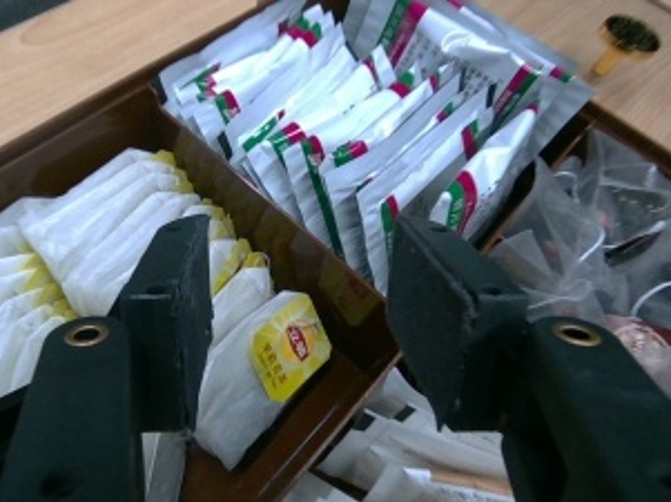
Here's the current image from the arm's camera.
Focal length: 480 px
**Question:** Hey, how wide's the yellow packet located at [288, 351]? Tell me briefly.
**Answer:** Roughly 3.0 cm.

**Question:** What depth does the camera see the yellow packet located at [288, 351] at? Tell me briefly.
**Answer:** 16.4 cm, roughly.

